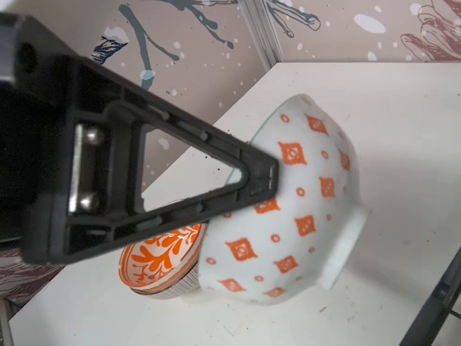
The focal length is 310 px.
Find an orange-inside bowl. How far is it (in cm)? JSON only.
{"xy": [162, 261], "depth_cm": 39.8}
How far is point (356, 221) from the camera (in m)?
0.151
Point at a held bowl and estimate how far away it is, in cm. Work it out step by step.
Location: (292, 213)
Edge pixels: (247, 302), (337, 124)
Apparent size = sqrt((337 - 247)**2 + (302 - 124)**2) = 199 px
True size ~ 9.1 cm
Distance from the camera = focal length * true size / apparent size = 310 * 9.1 / 199 = 14.2 cm
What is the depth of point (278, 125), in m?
0.136
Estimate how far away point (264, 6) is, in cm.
71.7
